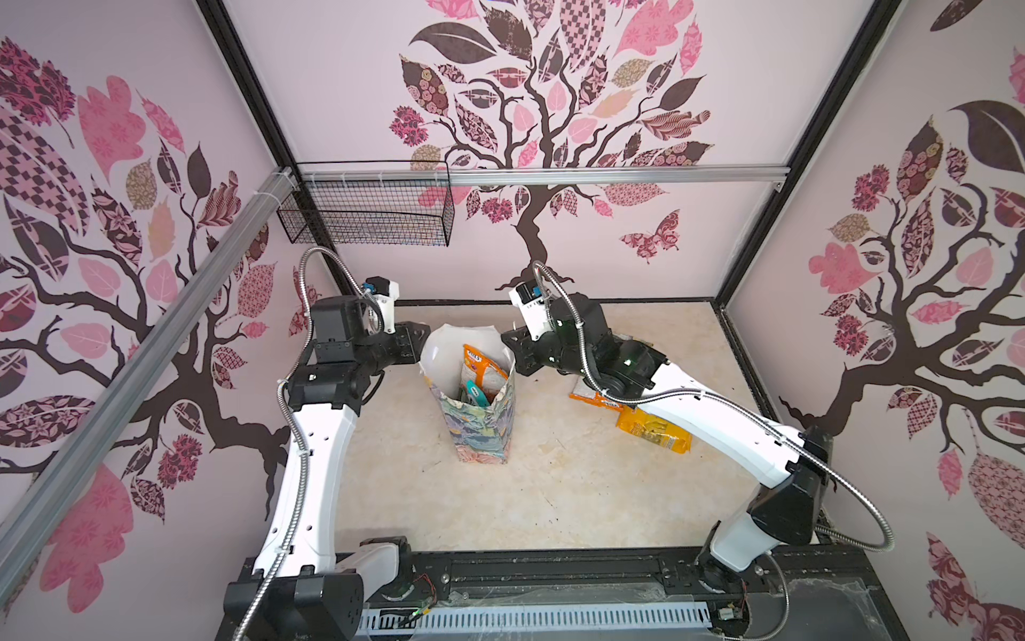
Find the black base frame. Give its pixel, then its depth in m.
(837, 592), 0.741 m
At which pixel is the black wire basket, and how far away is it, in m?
(402, 215), 0.819 m
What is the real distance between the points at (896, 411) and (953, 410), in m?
0.096
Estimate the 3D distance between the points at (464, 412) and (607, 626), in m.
0.472
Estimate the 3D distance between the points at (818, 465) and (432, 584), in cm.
67.5
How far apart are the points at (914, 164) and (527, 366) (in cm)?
75.6
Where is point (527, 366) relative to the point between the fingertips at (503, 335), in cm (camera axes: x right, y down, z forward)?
4.4, 4.9, -8.5
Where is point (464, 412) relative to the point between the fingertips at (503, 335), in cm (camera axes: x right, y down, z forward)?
-7.2, 14.1, 0.4
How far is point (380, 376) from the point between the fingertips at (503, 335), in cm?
22.2
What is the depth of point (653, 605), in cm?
72.9
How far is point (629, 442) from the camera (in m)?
0.937
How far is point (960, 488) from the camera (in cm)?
61.0
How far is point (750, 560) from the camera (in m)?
0.596
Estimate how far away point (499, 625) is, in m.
0.710
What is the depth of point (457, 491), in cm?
86.8
